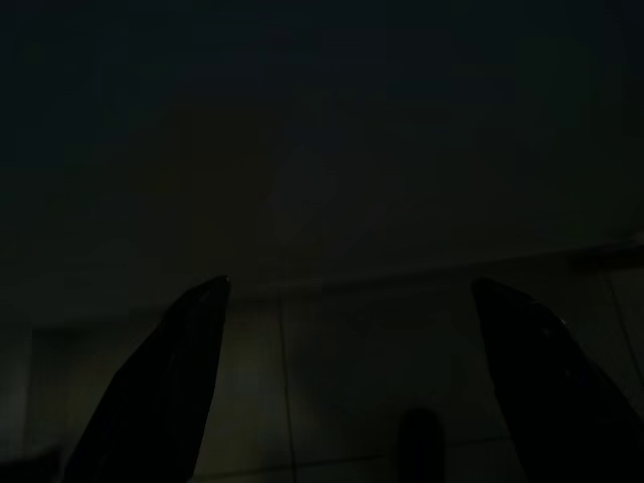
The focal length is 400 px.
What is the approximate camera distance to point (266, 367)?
2.212 feet

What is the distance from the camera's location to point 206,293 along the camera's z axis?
94 millimetres

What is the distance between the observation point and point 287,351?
0.679 metres

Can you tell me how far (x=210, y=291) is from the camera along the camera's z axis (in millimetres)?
96

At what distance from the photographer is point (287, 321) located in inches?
27.09

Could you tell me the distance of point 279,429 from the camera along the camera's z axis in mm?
652
